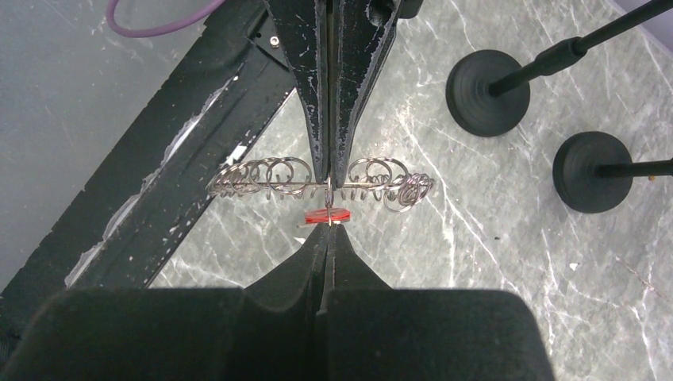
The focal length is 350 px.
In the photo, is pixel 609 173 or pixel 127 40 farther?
pixel 609 173

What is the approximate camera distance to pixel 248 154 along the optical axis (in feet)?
1.332

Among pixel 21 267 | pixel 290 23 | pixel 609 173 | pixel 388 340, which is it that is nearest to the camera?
pixel 388 340

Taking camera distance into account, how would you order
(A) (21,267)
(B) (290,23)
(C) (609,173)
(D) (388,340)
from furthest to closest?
1. (C) (609,173)
2. (A) (21,267)
3. (B) (290,23)
4. (D) (388,340)

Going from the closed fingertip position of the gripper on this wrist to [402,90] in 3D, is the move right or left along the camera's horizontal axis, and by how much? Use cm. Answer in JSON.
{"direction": "right", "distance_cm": 8.1}

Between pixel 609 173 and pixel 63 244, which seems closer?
pixel 63 244

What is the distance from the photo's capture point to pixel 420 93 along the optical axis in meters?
0.434

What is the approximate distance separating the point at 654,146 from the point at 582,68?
15.4cm

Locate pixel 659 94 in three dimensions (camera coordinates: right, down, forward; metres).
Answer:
(0.446, -0.133, 0.480)

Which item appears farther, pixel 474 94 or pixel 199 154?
pixel 474 94

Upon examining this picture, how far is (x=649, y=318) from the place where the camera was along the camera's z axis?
47.8cm

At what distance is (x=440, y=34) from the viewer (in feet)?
1.435

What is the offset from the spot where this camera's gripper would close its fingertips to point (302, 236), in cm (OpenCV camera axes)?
(-4.2, 3.9, 26.5)

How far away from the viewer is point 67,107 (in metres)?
0.376

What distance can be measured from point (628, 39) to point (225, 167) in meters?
0.569

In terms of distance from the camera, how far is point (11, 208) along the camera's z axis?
0.369 m

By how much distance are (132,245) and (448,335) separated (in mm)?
436

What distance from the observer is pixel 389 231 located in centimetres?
42.8

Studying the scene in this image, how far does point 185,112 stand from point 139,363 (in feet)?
1.347

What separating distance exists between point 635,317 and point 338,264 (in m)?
0.580

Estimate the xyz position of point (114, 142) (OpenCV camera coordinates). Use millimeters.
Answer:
(-255, -52, 382)

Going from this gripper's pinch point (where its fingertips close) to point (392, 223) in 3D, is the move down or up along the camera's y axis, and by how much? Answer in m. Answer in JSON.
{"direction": "down", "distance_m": 0.024}

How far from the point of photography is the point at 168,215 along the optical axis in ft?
1.286

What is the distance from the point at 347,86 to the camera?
12.0cm

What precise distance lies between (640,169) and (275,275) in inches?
18.52

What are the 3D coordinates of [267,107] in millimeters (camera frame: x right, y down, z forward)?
(-89, -96, 406)

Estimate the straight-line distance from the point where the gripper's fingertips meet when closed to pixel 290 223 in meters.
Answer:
0.270
